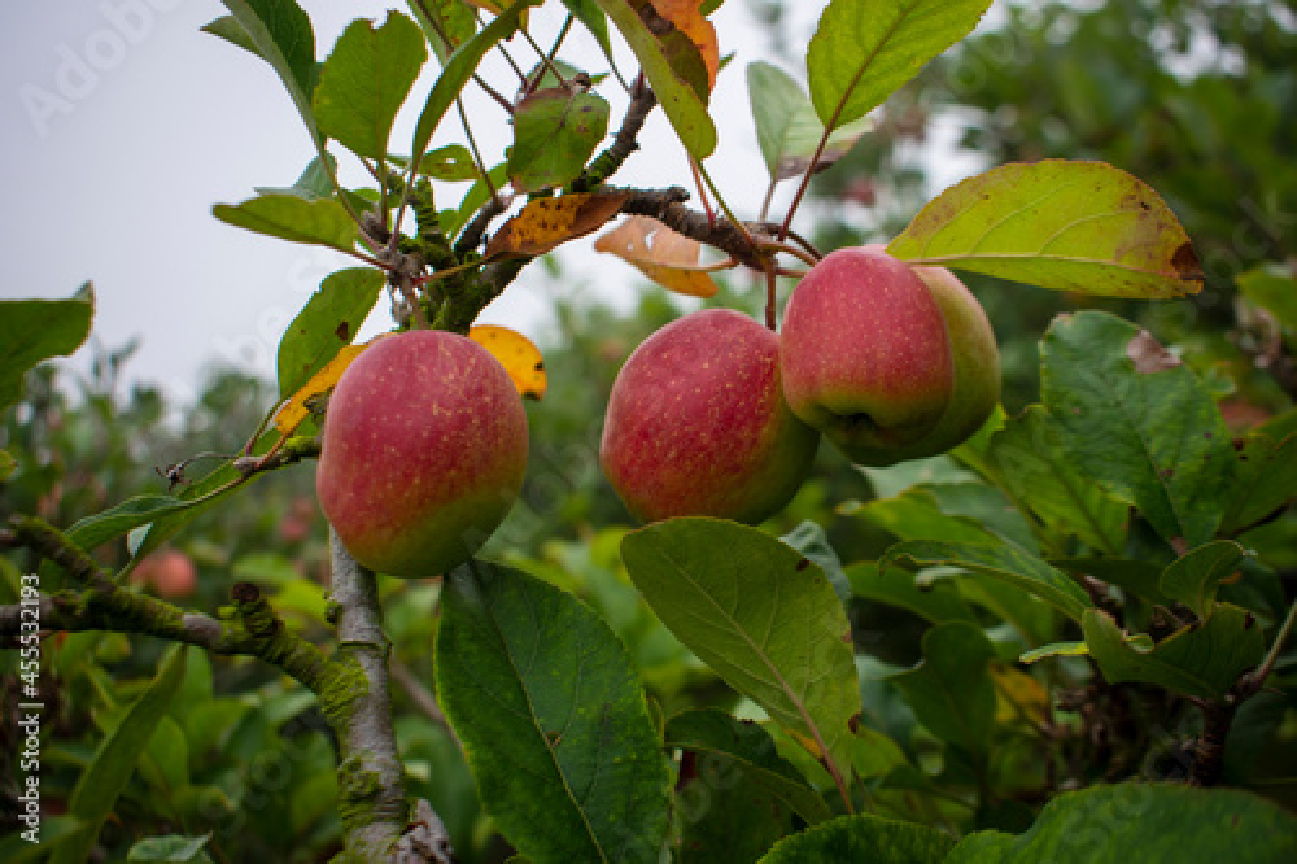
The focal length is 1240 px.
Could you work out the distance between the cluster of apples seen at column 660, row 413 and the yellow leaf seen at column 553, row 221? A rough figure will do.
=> 0.07m
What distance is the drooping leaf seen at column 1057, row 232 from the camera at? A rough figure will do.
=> 0.36m
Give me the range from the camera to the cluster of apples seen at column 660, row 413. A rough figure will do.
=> 0.38m
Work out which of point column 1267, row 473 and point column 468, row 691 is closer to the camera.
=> point column 468, row 691
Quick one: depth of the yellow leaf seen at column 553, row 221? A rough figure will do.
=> 0.35m
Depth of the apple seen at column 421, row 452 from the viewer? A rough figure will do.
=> 0.33m
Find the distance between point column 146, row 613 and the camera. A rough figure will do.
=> 0.32m
